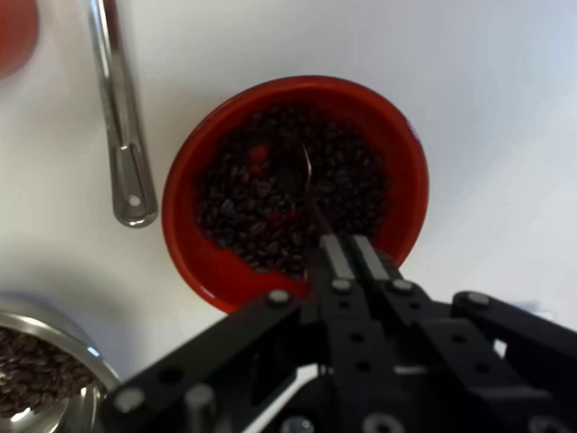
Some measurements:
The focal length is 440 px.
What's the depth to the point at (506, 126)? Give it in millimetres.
329 millimetres
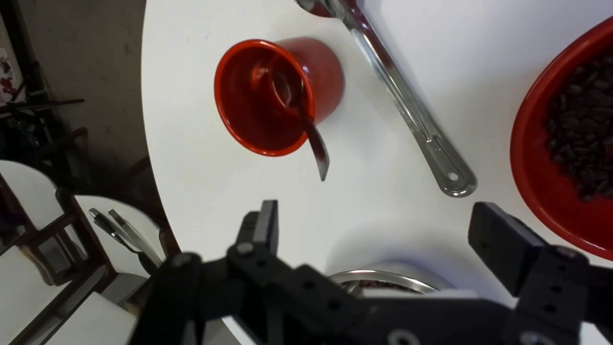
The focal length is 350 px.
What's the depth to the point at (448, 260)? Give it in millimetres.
349 millimetres
